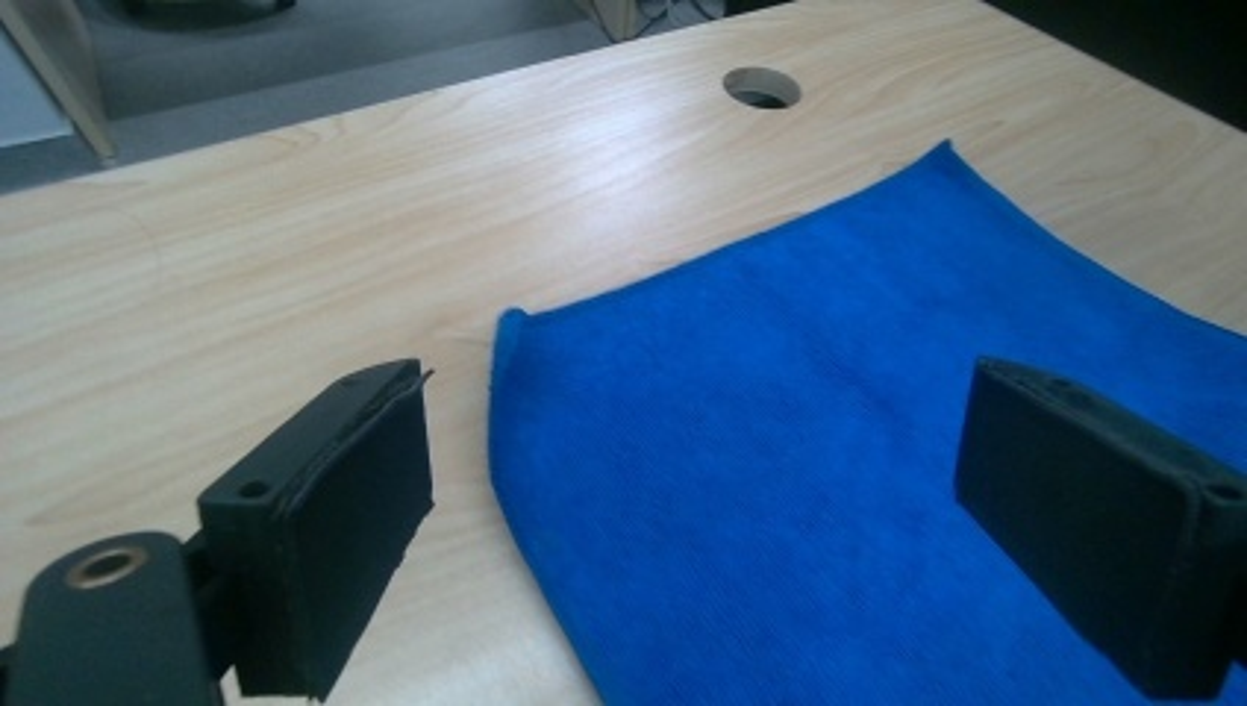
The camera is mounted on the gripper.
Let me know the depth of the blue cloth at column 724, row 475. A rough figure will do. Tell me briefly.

The depth is 0.23 m.

